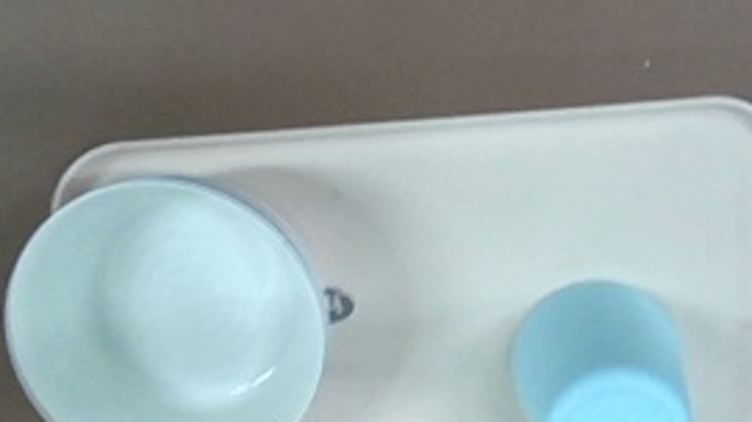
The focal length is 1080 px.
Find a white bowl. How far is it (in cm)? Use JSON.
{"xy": [165, 306], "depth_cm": 44.7}
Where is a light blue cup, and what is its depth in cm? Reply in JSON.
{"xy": [595, 348], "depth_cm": 41.0}
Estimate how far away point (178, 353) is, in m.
0.454
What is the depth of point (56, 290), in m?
0.418
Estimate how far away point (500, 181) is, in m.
0.451
